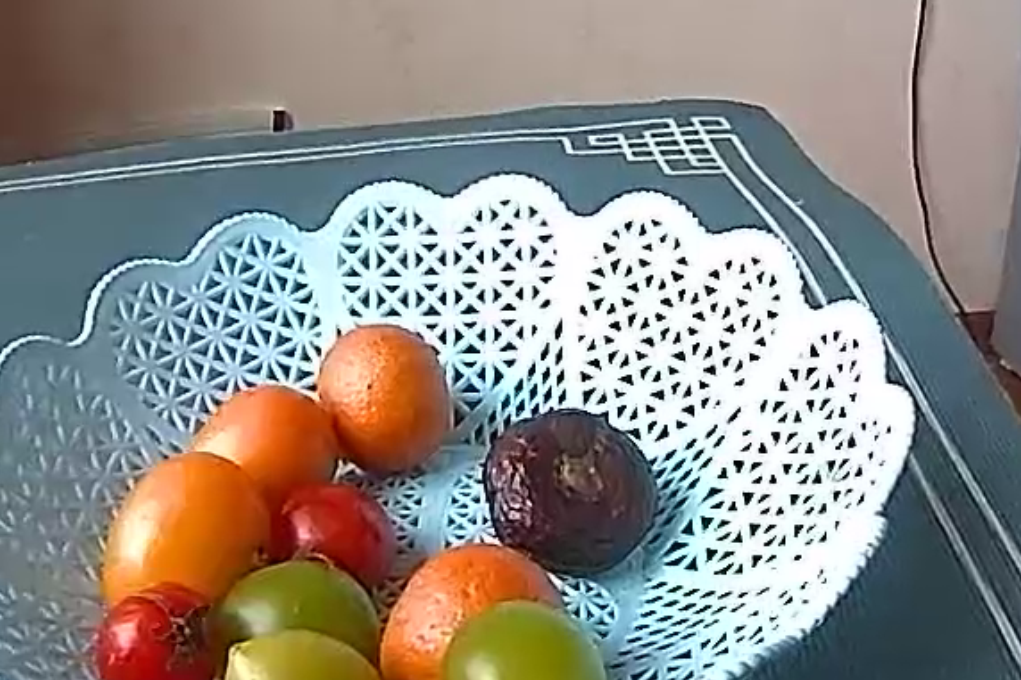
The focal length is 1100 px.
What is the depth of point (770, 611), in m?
0.22
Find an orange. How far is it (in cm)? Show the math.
Location: (390, 402)
Endpoints: (353, 328), (419, 463)
Apparent size = sqrt((419 - 353)^2 + (463 - 328)^2) = 150 px
Actual size: about 3.9 cm
Distance from the camera = focal length * actual size / apparent size = 1100 * 3.9 / 150 = 28.6 cm
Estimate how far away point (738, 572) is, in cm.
24.5
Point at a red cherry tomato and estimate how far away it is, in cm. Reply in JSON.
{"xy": [161, 652], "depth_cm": 19.2}
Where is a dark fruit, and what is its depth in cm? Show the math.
Location: (568, 489)
Endpoints: (493, 446), (644, 534)
Apparent size = sqrt((644 - 493)^2 + (534 - 446)^2) = 175 px
Actual size: about 4.0 cm
Distance from the camera = focal length * actual size / apparent size = 1100 * 4.0 / 175 = 25.1 cm
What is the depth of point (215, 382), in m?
0.30
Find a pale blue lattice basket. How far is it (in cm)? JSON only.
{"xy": [766, 409], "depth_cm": 27.3}
